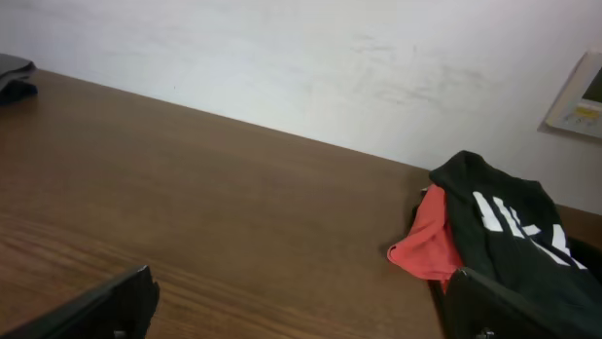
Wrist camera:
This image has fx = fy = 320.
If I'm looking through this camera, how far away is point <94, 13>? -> 592 mm
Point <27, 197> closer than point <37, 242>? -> no
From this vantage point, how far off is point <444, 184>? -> 462 mm
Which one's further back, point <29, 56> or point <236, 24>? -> point <29, 56>
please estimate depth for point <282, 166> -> 516 mm
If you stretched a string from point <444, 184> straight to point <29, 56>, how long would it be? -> 849 mm
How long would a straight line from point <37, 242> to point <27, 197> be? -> 78 mm
